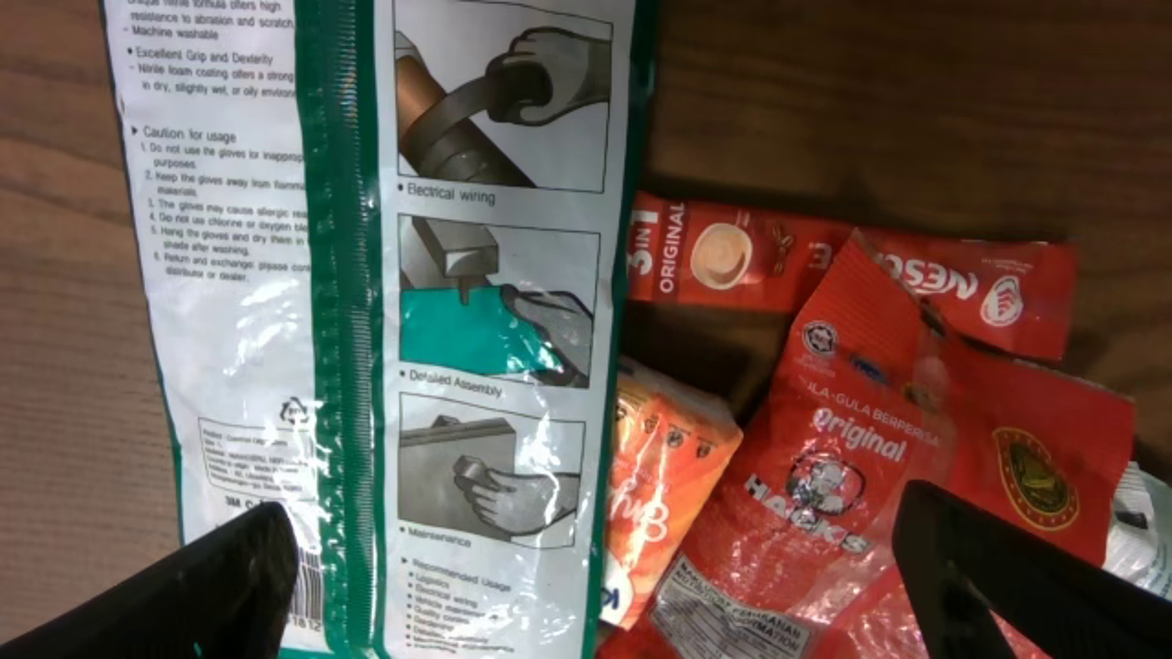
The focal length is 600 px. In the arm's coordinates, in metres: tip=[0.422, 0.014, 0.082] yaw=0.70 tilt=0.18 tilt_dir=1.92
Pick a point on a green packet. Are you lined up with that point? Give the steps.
Green packet: at (385, 147)
Going straight down, the gripper lands at: (567, 406)
Gap right in the image ≈ -0.043 m
Gap up in the image ≈ 0.062 m
Image right, in the arm's axes = (cos(yaw), sin(yaw)) = (cos(0.70), sin(0.70)) = (0.765, 0.644)
Image up, in the arm's axes = (-sin(yaw), cos(yaw)) = (-0.644, 0.765)
Move = gap right * image right + gap up * image up = -0.043 * (0.765, 0.644) + 0.062 * (-0.644, 0.765) = (-0.073, 0.020) m
New position = tip + move = (0.422, 0.014) + (-0.073, 0.020) = (0.349, 0.034) m
Distance to move = sqrt((-0.073)^2 + 0.020^2) = 0.076 m
Lined up (within 0.02 m)? 0.076 >= 0.02, so no
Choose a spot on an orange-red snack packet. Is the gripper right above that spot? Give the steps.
Orange-red snack packet: at (678, 432)
Going straight down, the gripper lands at: (567, 406)
Gap right in the image ≈ 0.030 m
Gap up in the image ≈ -0.011 m
Image right, in the arm's axes = (cos(yaw), sin(yaw)) = (cos(0.70), sin(0.70)) = (0.765, 0.644)
Image up, in the arm's axes = (-sin(yaw), cos(yaw)) = (-0.644, 0.765)
Move = gap right * image right + gap up * image up = 0.030 * (0.765, 0.644) + (-0.011) * (-0.644, 0.765) = (0.030, 0.011) m
New position = tip + move = (0.422, 0.014) + (0.030, 0.011) = (0.452, 0.025) m
Distance to move = sqrt(0.030^2 + 0.011^2) = 0.032 m
Lined up (within 0.02 m)? 0.032 >= 0.02, so no
